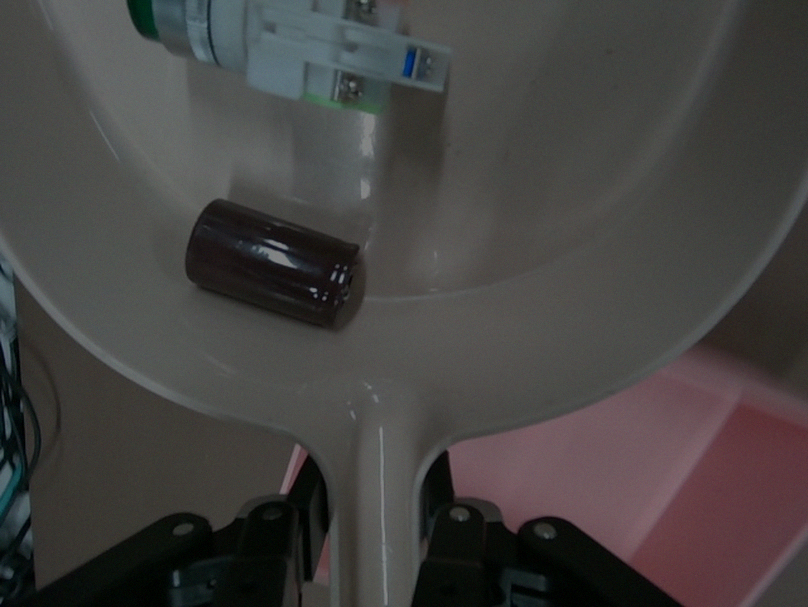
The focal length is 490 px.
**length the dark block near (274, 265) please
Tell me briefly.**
Maybe 57 mm.

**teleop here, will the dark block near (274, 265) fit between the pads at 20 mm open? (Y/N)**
N.

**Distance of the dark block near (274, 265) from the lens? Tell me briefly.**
Approximately 170 mm.

